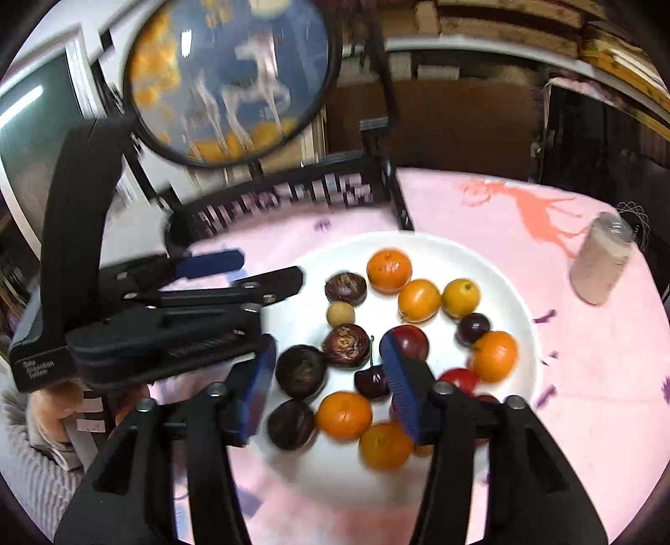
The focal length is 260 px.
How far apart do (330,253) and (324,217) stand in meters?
0.124

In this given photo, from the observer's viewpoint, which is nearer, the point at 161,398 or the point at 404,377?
the point at 404,377

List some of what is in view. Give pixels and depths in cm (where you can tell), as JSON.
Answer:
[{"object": "pale jar", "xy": [601, 261]}, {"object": "white plate", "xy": [515, 293], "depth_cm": 18.4}, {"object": "pink patterned tablecloth", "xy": [481, 201], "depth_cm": 33.6}, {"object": "cherry", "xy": [371, 384], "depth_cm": 16.6}]

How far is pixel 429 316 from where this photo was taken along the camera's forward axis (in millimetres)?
211

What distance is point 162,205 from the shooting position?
1.175ft

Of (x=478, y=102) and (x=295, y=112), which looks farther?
(x=478, y=102)

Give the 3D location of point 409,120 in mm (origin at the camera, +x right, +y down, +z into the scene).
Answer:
(299, -590, 831)

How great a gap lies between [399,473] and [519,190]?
441mm

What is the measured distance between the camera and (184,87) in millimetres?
231

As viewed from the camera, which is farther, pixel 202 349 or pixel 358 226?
pixel 358 226

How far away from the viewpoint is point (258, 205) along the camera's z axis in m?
0.376

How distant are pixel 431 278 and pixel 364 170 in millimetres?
181

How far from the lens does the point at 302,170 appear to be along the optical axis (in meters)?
0.335

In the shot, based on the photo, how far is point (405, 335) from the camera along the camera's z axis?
179 millimetres

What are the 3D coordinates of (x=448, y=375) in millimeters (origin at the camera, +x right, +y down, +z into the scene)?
(82, 71, 159)

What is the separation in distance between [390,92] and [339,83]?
0.830m

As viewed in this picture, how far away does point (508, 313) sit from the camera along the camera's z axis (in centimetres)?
18.4

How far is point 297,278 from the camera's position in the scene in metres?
0.164
